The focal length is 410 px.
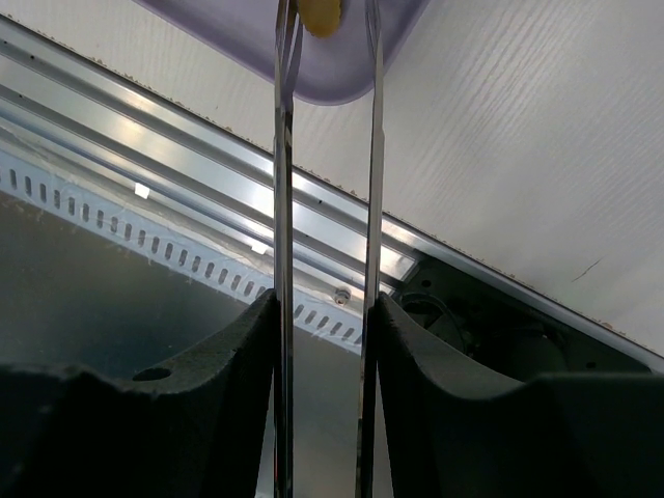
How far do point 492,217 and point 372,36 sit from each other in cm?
12.5

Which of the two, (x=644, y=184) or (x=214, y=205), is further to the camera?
(x=214, y=205)

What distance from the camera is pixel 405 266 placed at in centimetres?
28.0

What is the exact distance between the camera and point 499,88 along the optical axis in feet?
0.663

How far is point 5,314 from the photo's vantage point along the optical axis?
0.396m

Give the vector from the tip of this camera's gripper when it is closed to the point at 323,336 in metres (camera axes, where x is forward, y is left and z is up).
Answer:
(0.188, 0.006, -0.055)

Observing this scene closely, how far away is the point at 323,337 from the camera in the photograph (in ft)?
1.109

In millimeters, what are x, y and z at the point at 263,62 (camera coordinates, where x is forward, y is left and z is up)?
(211, 37, 97)

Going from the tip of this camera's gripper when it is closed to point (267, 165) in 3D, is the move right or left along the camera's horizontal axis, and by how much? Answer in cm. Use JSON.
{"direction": "left", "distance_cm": 3.8}

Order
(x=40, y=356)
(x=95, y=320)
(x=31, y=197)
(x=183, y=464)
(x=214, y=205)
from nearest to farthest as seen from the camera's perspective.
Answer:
1. (x=183, y=464)
2. (x=214, y=205)
3. (x=31, y=197)
4. (x=95, y=320)
5. (x=40, y=356)

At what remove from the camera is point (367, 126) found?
226 millimetres

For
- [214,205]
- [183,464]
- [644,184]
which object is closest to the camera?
[183,464]

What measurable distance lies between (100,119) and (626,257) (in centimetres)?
33.7

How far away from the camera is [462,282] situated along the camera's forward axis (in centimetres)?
27.4

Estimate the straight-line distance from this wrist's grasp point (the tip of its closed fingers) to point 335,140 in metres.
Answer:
0.117

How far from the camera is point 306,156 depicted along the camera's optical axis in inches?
9.60

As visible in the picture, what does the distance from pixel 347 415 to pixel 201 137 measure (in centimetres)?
29.6

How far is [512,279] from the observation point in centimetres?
27.1

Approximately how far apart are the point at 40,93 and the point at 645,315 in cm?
41.7

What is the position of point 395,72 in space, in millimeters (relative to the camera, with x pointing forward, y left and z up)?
(206, -32, 90)

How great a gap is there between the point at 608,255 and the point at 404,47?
17.8cm

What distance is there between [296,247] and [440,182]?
10.8 cm

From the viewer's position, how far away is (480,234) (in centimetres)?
25.5

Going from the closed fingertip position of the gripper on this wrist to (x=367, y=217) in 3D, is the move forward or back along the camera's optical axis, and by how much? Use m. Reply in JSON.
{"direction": "forward", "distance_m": 0.113}

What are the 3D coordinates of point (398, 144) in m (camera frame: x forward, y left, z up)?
(0.229, -0.037, 0.058)

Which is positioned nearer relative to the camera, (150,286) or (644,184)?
(644,184)

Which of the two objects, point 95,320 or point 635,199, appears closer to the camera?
point 635,199
